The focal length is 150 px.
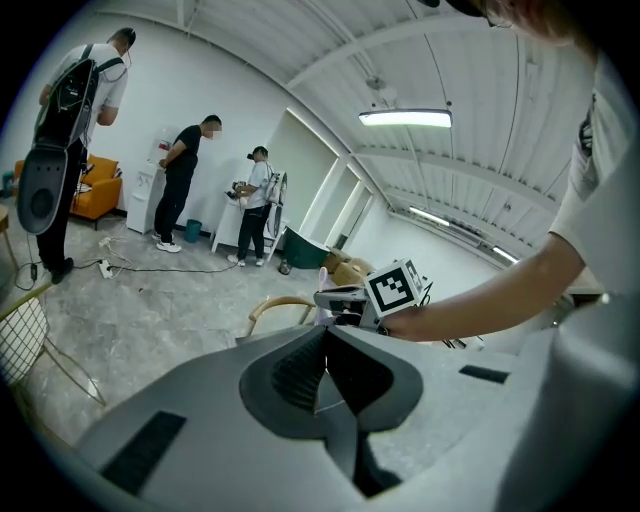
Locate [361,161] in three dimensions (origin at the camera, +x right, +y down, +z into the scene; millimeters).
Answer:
(879, -2060, 3032)

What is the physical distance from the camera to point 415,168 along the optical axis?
95.88 inches

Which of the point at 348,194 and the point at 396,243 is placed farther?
the point at 396,243

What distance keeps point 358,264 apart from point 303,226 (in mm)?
1476

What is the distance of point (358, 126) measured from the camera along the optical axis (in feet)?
7.01

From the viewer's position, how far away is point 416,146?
186.1cm

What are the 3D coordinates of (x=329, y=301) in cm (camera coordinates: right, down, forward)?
(1.3, 9.0, 27.3)

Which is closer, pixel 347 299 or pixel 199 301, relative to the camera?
pixel 347 299

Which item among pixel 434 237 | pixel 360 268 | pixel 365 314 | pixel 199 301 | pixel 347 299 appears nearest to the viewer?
pixel 365 314

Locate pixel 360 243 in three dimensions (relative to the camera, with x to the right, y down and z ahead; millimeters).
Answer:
(1206, -304, 4676)

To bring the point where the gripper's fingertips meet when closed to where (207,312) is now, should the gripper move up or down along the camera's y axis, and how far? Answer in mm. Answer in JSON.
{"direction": "down", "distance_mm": 445}

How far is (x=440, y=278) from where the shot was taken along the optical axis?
12.500 feet

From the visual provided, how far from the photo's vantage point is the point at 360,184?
3729mm

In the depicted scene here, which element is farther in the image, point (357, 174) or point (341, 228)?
point (341, 228)

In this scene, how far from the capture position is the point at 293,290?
207.9 centimetres

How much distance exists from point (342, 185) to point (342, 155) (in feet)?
2.32

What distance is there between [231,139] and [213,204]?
3.271 ft

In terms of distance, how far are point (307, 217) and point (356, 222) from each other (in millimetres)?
1773

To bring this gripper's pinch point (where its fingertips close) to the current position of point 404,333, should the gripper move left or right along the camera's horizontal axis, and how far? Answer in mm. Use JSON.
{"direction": "right", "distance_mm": 125}

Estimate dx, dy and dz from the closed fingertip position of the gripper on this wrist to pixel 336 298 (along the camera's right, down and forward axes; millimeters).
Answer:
(18, 29, 155)

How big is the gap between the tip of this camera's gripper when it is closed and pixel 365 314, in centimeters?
13.6

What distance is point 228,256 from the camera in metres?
1.91

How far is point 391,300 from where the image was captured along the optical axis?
201mm

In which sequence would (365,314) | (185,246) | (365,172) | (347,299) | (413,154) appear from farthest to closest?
(365,172)
(413,154)
(185,246)
(347,299)
(365,314)

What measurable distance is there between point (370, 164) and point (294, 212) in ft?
7.05

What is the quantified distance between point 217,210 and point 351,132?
2.75 metres

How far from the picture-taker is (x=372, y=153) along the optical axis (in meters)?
2.54
